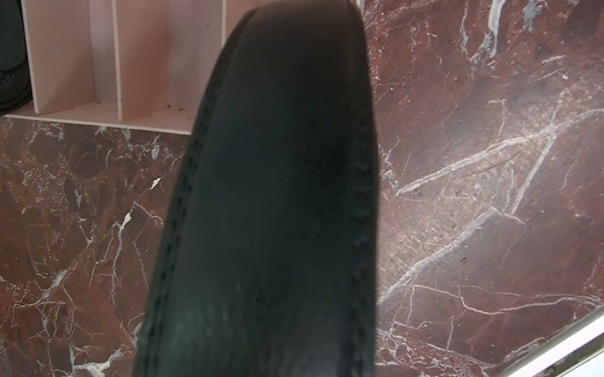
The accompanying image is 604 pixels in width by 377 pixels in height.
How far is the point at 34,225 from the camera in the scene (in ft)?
1.134

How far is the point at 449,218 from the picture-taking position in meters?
0.280

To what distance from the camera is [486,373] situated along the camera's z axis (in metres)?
0.313

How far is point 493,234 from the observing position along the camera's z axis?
0.279 metres

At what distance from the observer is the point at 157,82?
261mm

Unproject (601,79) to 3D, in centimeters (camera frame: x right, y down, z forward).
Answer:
(16.6, -6.0, 24.3)

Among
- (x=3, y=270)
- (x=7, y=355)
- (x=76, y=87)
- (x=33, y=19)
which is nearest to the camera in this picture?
(x=33, y=19)

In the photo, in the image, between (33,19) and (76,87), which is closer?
(33,19)

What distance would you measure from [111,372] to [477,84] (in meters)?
0.440

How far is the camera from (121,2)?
20.3 cm

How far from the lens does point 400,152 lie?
0.270 m

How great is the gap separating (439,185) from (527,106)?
0.066m

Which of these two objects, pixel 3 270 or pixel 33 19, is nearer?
pixel 33 19

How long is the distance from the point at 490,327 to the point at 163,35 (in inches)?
12.52

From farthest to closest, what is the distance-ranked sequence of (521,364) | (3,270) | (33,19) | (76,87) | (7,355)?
1. (7,355)
2. (3,270)
3. (521,364)
4. (76,87)
5. (33,19)

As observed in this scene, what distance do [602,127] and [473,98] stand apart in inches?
2.73

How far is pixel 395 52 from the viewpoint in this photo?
251mm

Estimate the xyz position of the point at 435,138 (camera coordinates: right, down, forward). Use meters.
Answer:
(0.086, -0.032, 0.264)

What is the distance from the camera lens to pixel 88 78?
27.4cm

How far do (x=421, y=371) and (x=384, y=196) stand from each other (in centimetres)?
14.3

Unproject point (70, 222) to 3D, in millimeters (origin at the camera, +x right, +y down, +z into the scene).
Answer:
(-240, 33, 336)

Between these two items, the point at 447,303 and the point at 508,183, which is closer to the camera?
the point at 508,183

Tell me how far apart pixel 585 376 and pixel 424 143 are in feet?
0.623
